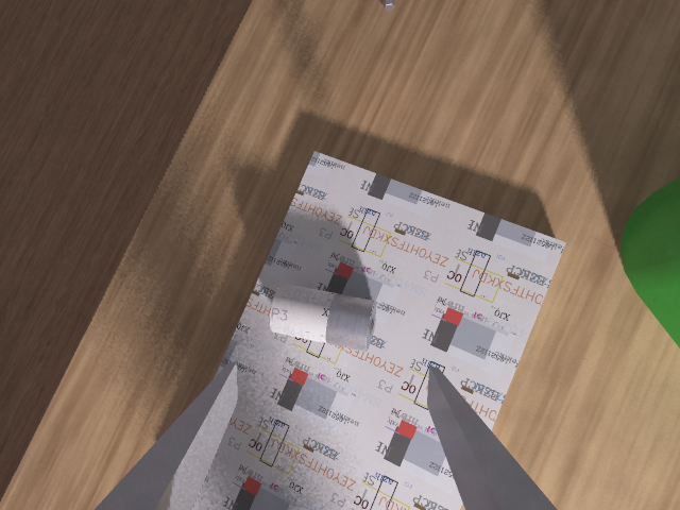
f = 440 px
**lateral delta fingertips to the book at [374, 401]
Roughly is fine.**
The side-to-side move that centers the gripper on the book at [374, 401] is 2 cm to the right.

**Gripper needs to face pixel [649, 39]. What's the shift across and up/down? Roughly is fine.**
The lateral and vertical move bringing the gripper in line with pixel [649, 39] is 17 cm to the right and 15 cm up.

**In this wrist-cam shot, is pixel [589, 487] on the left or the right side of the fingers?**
Compared with the jaws, pixel [589, 487] is off to the right.

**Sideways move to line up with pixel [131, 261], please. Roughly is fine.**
I need to move sideways to line up with pixel [131, 261], and the move is 13 cm to the left.

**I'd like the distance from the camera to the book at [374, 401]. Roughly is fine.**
Seen from the camera, the book at [374, 401] lies at a depth of 23 cm.

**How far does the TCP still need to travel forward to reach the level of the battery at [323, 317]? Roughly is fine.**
Ignoring sideways offset, the battery at [323, 317] is ahead of the fingertips along the gripper's pointing direction by 5 cm.

